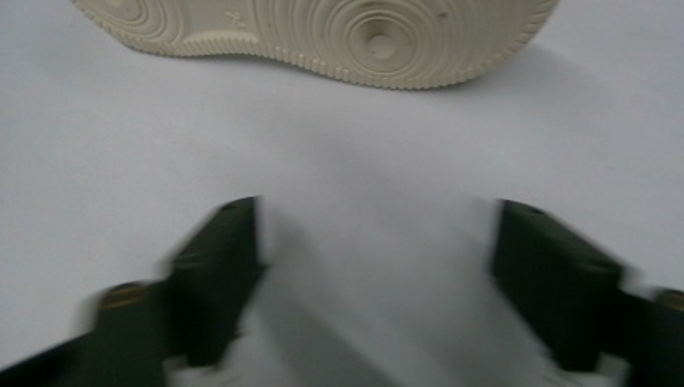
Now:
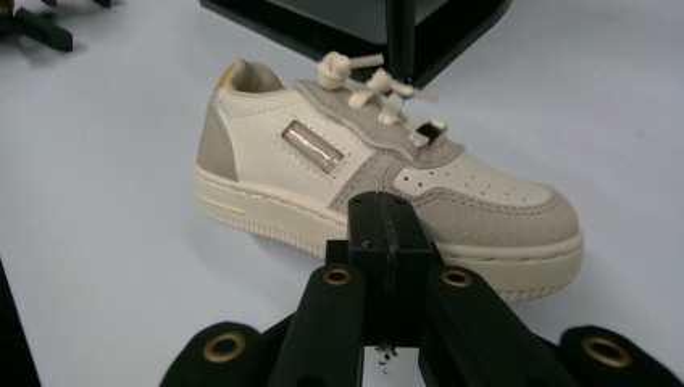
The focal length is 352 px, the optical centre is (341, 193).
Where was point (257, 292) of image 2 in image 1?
[123, 189]
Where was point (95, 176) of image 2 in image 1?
out of view
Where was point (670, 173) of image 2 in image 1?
[627, 20]
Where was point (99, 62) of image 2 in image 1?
out of view
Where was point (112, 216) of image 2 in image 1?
out of view
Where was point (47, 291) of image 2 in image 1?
out of view
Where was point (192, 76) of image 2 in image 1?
out of view
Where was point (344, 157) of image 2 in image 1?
out of view
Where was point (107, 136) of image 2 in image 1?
out of view
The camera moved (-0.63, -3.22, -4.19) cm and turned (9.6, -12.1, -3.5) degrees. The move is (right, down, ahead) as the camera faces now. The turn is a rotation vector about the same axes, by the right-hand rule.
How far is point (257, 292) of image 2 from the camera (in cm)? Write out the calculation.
In image 1: (123, 189)
Lens distortion: small
Corrected for the turn = (123, 189) rotated by (-9.6, 12.1, 3.5) degrees = (213, 236)
Parallax in y = 236 - 292 = -56 px
Pixels from centre = 236 - 193 = 43 px
Depth = (focal length * move down - pixels from centre * move ahead) / parallax = (352 * (-3.22) - 43 * (-4.19)) / (-56) = (-1133.44 - (-180.17)) / (-56) = -953.27 / (-56) = 17.0 cm
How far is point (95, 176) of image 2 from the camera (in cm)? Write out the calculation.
In image 1: out of view, so can't triangulate
Depth: about 23.4 cm
